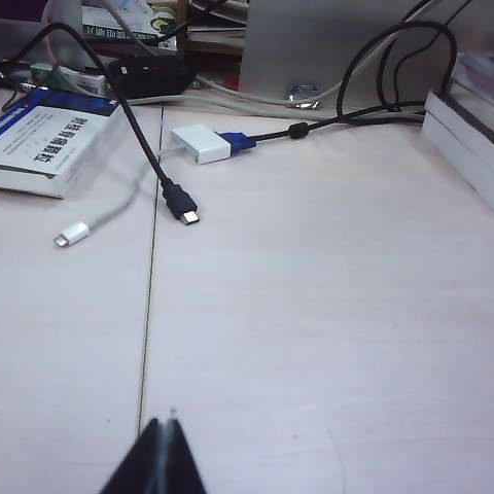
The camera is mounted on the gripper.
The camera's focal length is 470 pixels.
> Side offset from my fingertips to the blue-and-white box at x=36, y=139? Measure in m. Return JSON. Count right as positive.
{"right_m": -0.152}
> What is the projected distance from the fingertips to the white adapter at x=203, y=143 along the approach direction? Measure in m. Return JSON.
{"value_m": 0.403}
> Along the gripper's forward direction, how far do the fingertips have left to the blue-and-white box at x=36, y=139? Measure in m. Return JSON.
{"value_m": 0.357}
